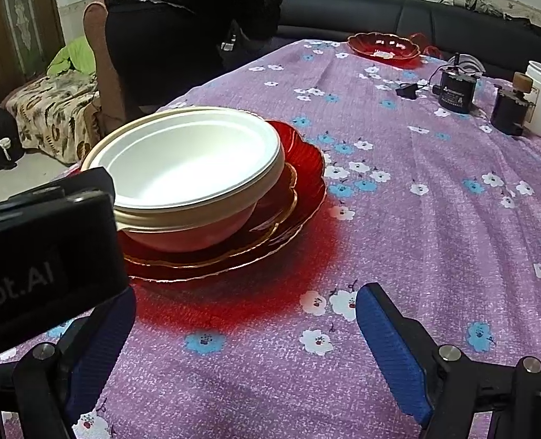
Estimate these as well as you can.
<question>What's the z-distance of the spot at (340, 246) from the camera?</question>
<answer>23.5 cm</answer>
<question>I want the one farther from the camera, the spot at (72, 17) or the spot at (335, 232).</question>
<answer>The spot at (72, 17)</answer>
<question>What's the camera's distance to the spot at (167, 357)?</question>
<answer>16.5 cm</answer>
<question>Estimate the true distance between the spot at (378, 194) and the spot at (335, 232).</question>
<answer>6.5 cm</answer>
<question>Give me the range from the camera to the spot at (498, 68).</question>
<answer>107.7 cm</answer>
<question>Depth-wise, the spot at (441, 281) or the spot at (378, 194): which comes first?</question>
<answer>The spot at (441, 281)</answer>
<question>Estimate how far the spot at (72, 17) lies from the spot at (167, 357) in the physical scene.</question>
<answer>339.5 cm</answer>
<question>Could you work out the distance between the spot at (498, 68) and the spot at (340, 246)?</question>
<answer>147.8 cm</answer>
